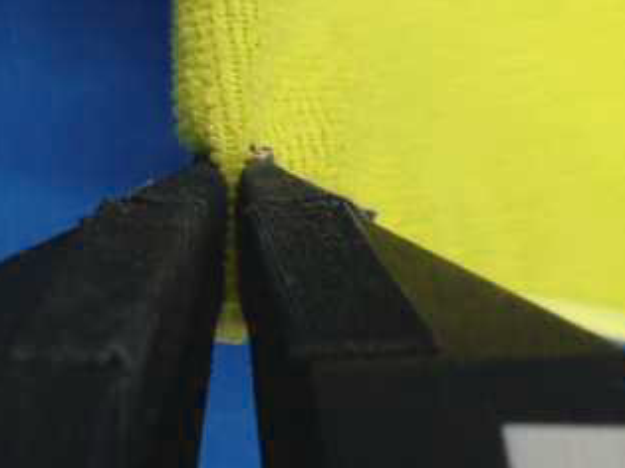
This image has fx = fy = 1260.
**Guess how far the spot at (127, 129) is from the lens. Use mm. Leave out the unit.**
220

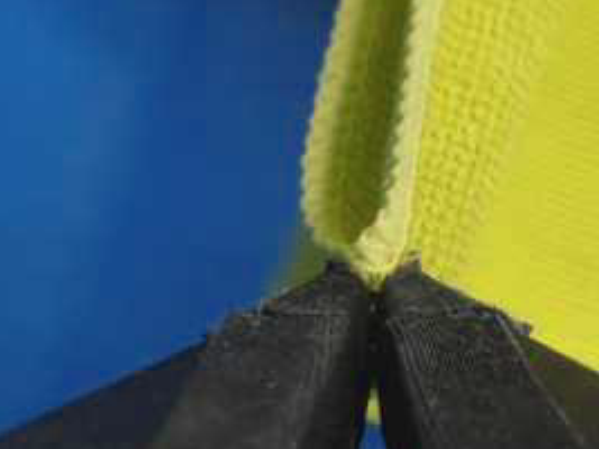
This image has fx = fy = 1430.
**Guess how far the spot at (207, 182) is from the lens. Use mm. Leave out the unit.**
223

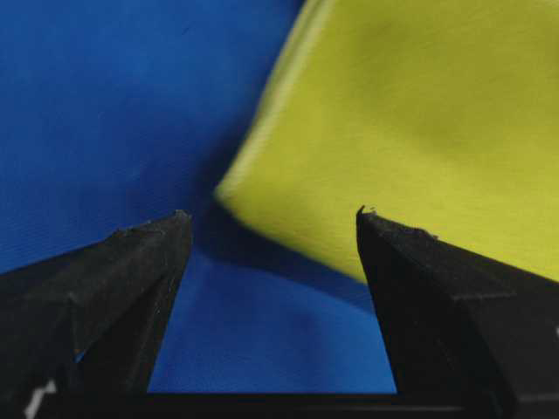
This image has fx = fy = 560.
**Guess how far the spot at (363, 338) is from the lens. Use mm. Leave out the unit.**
170

